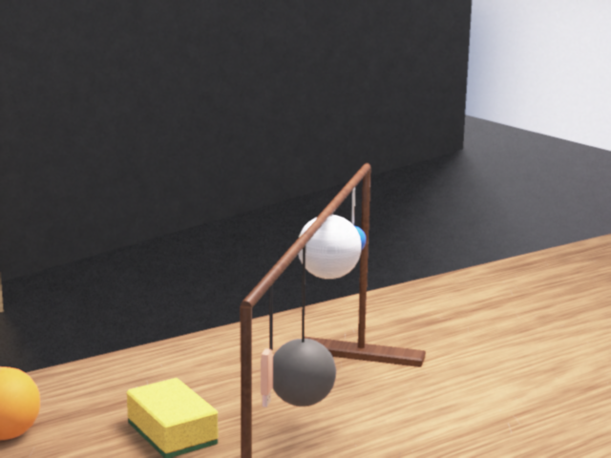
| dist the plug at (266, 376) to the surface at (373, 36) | 449.7 centimeters |
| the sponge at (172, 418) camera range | 109.5 centimeters |
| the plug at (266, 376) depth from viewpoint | 91.2 centimeters |
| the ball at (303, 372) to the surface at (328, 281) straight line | 295.9 centimeters |
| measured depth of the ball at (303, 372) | 101.2 centimeters |
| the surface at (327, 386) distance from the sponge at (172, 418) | 17.9 centimeters |
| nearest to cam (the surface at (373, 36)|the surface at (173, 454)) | The surface at (173, 454) |
